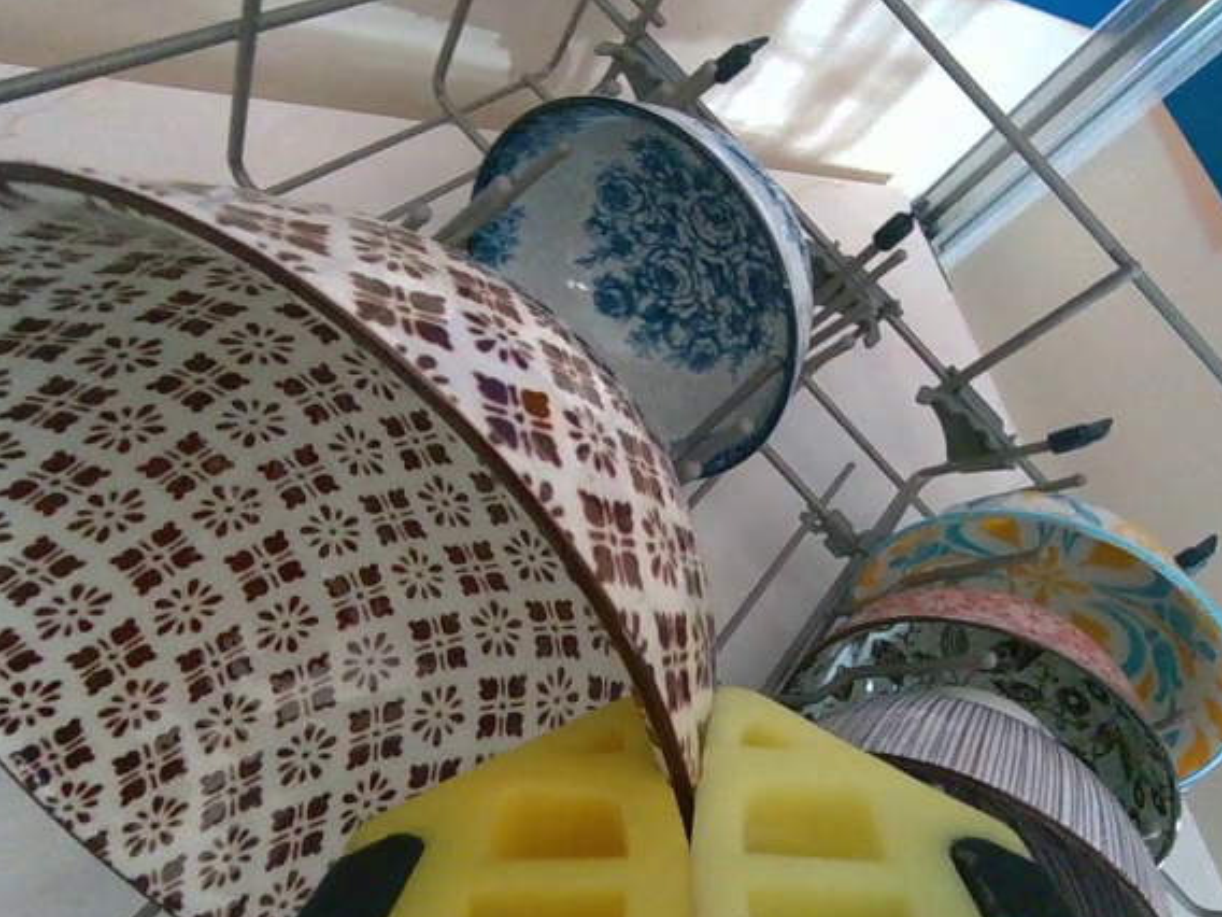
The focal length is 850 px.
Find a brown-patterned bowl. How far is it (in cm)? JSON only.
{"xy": [272, 573], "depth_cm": 14.1}
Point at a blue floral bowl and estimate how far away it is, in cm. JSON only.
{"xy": [659, 272], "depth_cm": 28.8}
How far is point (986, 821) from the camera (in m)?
0.067
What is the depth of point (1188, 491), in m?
0.469
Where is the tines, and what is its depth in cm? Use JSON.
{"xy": [853, 283], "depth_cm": 32.8}
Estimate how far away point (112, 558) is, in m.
0.129
